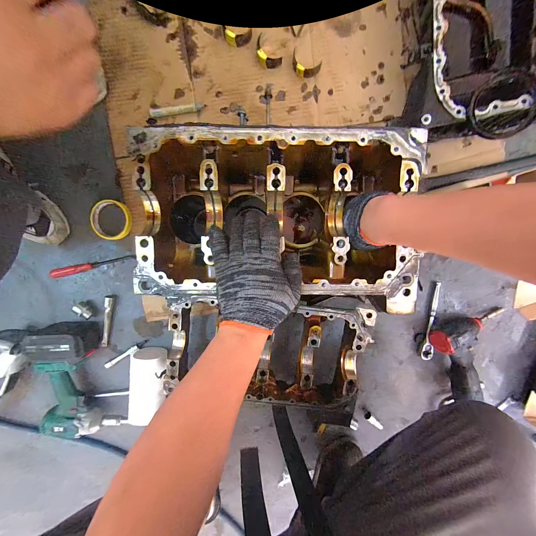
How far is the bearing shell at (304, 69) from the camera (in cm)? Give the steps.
Opposite edges: (292, 60), (320, 70)
Physical size parallel to the image plane ≈ 6.4 cm
Size in the image = √((320 − 292)² + (70 − 60)²) = 30 px
Focal length ≈ 230 px
Distance from the camera = focal length × physical size ÷ size in the image = 230 × 6.4 ÷ 30 = 49.1 cm
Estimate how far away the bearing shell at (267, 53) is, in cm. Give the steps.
Opposite edges: (265, 32), (265, 67)
Physical size parallel to the image plane ≈ 7.5 cm
Size in the image = 67 − 32 = 35 px
Distance from the camera = focal length × physical size ÷ size in the image = 230 × 7.5 ÷ 35 = 49.3 cm
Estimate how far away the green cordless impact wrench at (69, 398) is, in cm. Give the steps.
Opposite edges: (54, 334), (79, 438)
Physical size parallel to the image plane ≈ 24.6 cm
Size in the image = √((79 − 54)² + (438 − 334)²) = 107 px
Distance from the camera = focal length × physical size ÷ size in the image = 230 × 24.6 ÷ 107 = 52.9 cm
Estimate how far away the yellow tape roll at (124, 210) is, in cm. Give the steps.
Opposite edges: (89, 220), (132, 220)
Physical size parallel to the image plane ≈ 9.8 cm
Size in the image = 132 − 89 = 43 px
Distance from the camera = focal length × physical size ÷ size in the image = 230 × 9.8 ÷ 43 = 52.4 cm
